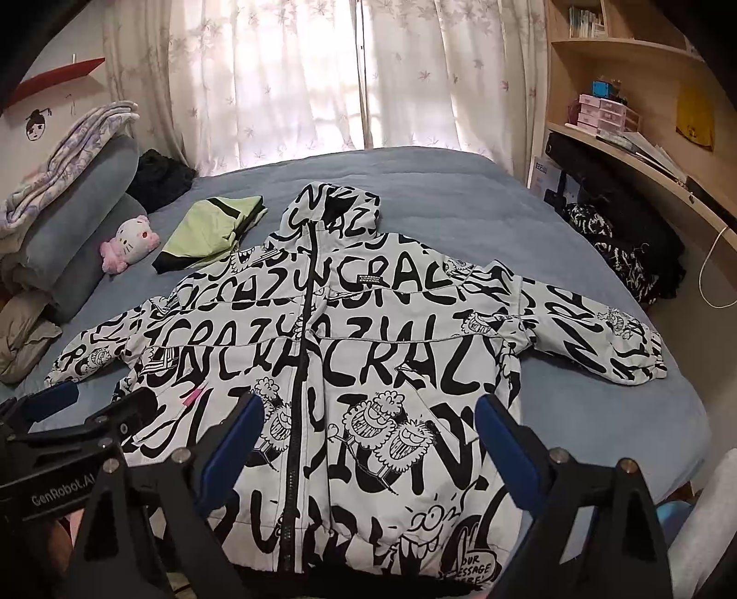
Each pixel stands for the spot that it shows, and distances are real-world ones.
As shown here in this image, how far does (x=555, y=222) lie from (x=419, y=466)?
2.432ft

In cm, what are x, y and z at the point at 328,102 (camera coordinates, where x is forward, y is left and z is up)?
(103.8, 19.5, 101.2)

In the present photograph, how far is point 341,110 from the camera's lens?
107.3 centimetres

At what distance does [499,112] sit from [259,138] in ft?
3.798

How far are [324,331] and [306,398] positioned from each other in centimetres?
12.6

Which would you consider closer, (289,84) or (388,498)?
(388,498)

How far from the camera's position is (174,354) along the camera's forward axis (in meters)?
0.380

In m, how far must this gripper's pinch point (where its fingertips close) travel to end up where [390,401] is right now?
0.185

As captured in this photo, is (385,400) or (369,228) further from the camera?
(369,228)

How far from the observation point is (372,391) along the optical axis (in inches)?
12.28

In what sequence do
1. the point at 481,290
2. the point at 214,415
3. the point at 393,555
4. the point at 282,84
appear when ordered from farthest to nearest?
the point at 282,84 → the point at 481,290 → the point at 214,415 → the point at 393,555

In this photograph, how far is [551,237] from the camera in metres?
0.582

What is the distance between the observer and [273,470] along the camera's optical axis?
243mm

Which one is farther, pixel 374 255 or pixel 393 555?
pixel 374 255

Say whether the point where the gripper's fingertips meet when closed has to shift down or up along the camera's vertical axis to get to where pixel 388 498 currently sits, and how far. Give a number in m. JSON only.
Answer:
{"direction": "down", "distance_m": 0.127}

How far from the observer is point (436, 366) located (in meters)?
0.348

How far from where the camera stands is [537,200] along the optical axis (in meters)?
0.733

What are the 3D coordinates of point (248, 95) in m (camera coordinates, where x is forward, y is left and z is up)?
(0.952, 0.584, 1.072)

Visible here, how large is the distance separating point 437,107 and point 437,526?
4.785 ft

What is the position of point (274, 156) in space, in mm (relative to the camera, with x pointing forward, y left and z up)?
(1212, 487, 818)

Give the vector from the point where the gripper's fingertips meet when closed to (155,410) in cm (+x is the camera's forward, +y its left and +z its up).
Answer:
(-1.1, 12.1, -1.5)

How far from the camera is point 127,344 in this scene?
1.175 feet

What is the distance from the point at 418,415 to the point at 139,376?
1.386 feet

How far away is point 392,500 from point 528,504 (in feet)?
0.625

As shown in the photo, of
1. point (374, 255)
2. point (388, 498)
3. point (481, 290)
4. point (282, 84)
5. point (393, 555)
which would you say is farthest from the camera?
point (282, 84)

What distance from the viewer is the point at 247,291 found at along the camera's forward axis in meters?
0.488

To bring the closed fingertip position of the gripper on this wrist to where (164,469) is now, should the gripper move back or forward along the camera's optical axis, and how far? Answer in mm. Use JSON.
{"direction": "back", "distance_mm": 70}
